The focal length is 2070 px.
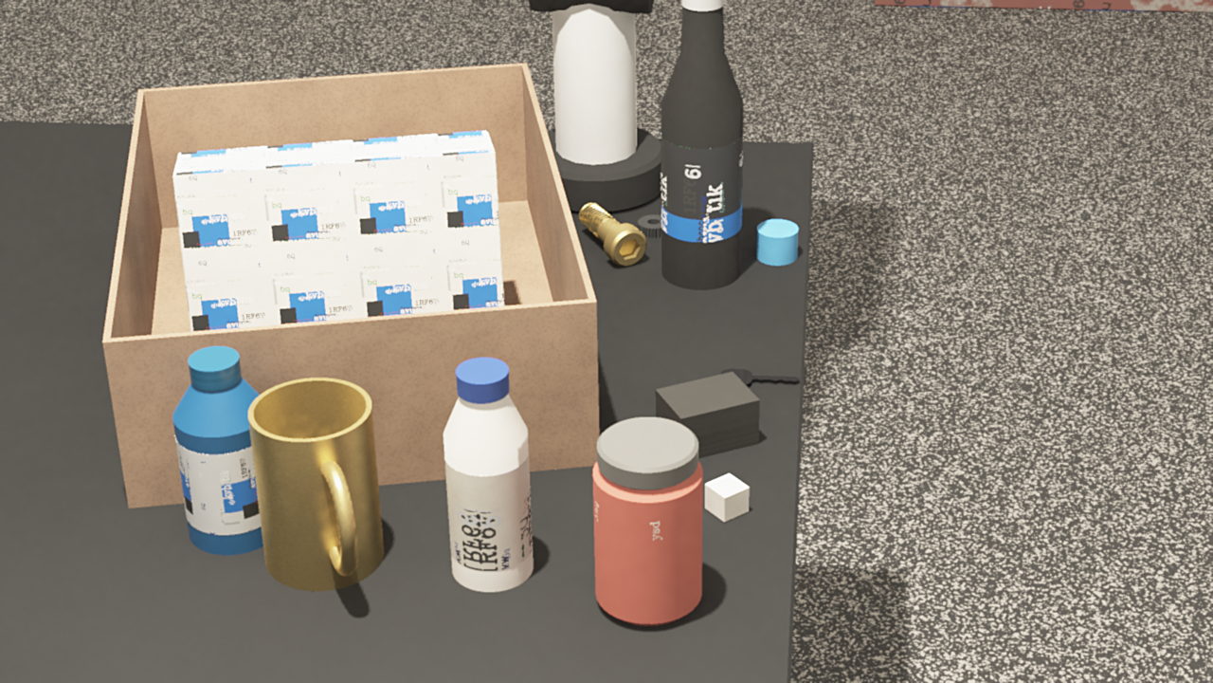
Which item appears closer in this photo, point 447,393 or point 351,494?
point 351,494

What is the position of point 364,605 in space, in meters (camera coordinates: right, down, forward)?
(-0.142, 0.155, 1.212)

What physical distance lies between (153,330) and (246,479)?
0.983ft

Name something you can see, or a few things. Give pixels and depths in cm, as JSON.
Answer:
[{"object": "bottle", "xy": [701, 156], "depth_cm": 149.3}, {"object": "bolt", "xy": [614, 235], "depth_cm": 156.8}]

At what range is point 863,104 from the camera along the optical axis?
361.1 cm

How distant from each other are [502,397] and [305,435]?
0.147 m

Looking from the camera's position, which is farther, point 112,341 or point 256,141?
point 256,141

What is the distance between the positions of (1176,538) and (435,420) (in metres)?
1.407

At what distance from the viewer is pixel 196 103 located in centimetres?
159.9

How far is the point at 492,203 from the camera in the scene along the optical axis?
1.398 metres

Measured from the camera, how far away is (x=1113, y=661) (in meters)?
2.259

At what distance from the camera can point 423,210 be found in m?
1.393

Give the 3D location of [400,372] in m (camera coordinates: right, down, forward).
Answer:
(-0.128, 0.019, 1.285)

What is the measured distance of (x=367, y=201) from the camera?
54.55 inches

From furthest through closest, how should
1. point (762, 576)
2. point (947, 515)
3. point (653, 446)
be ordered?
point (947, 515) > point (762, 576) > point (653, 446)

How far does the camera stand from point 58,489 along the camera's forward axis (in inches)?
52.20

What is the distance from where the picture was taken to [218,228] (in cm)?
137.8

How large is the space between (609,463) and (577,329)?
164 mm
